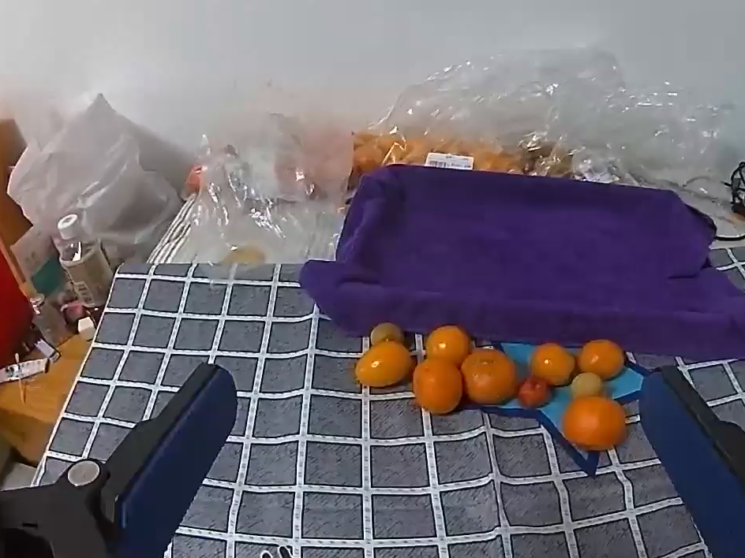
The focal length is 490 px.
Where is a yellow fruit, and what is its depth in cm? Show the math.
Position in the image: (387, 364)
Edges: (355, 372), (411, 356)
Apparent size = sqrt((411 - 355)^2 + (372 - 356)^2) = 58 px
Actual size ≈ 4.2 cm
Distance from the camera = focal length * actual size / apparent size = 490 * 4.2 / 58 = 35.5 cm
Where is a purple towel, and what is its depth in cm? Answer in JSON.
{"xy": [510, 257], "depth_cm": 46.0}
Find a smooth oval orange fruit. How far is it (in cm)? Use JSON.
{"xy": [593, 421], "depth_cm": 28.5}
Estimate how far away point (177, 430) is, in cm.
7.6
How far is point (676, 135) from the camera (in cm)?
57.3
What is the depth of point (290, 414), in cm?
31.3
